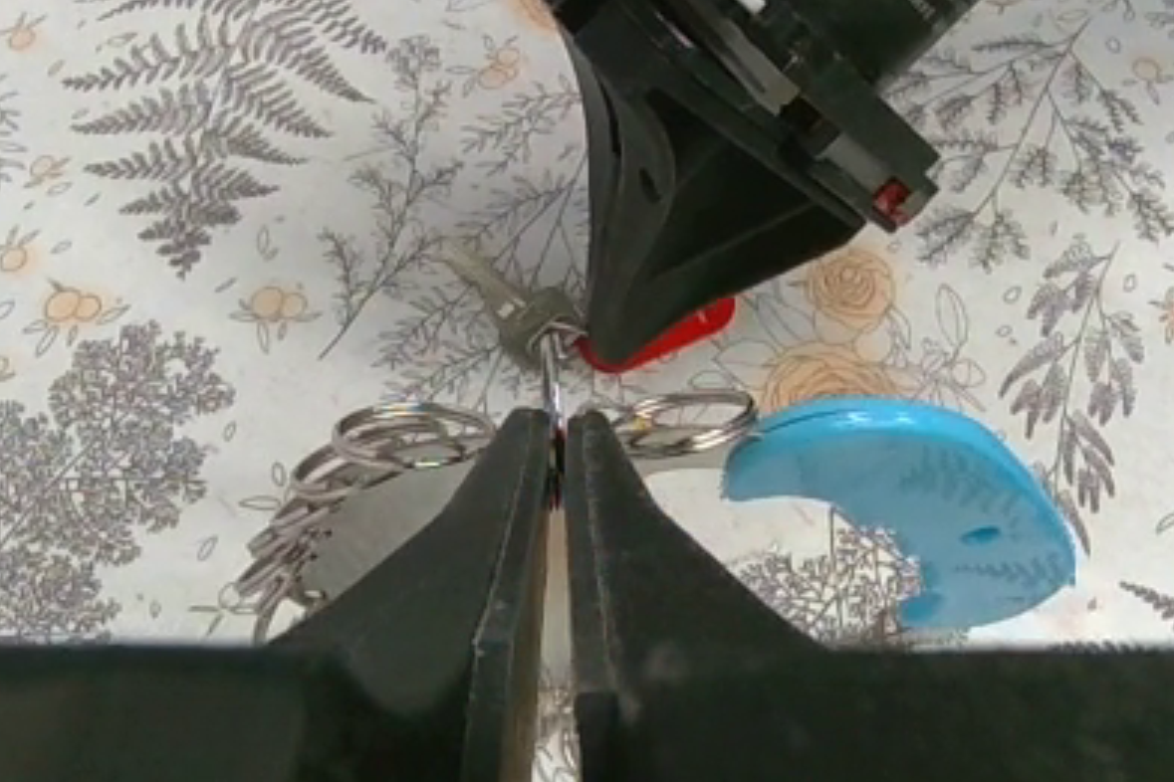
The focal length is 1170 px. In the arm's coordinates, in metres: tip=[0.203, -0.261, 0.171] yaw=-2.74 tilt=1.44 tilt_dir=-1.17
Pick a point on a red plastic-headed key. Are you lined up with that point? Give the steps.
Red plastic-headed key: pixel (670, 341)
Spot straight below the gripper: (556, 711)
Offset right in the image ≈ 0.031 m
Offset up in the image ≈ 0.096 m
Image right, in the arm's axes = (cos(yaw), sin(yaw)) = (cos(-2.74), sin(-2.74)) = (-0.920, -0.391)
Image up, in the arm's axes = (-sin(yaw), cos(yaw)) = (0.391, -0.920)
Move = offset right × image right + offset up × image up = 0.031 × (-0.920, -0.391) + 0.096 × (0.391, -0.920) = (0.009, -0.100) m
Goal = tip + move = (0.203, -0.261) + (0.009, -0.100) = (0.212, -0.361) m
Length of the move = √(0.009² + (-0.100)²) = 0.100 m
Lined up (within 0.02 m)? 0.100 ≥ 0.02, so no
